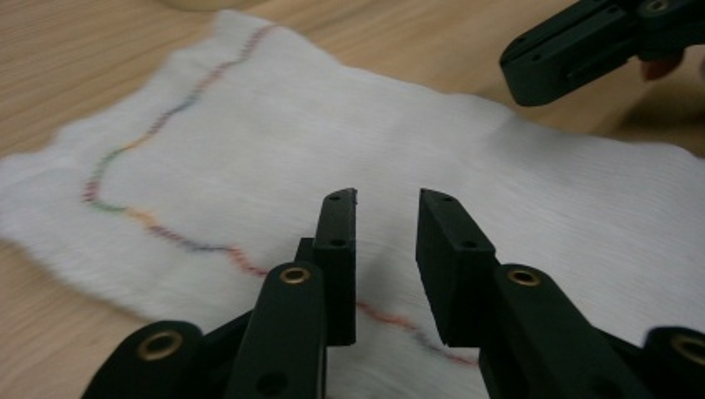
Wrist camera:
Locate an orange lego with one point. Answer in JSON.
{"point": null}
What's the 3D distance pixel [32, 102] to the cloth at pixel [333, 125] (inches)? Answer in JSON.
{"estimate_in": 5.3}
What is the distance between the camera and pixel [133, 93] (inches)? Answer in JSON.
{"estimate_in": 6.6}
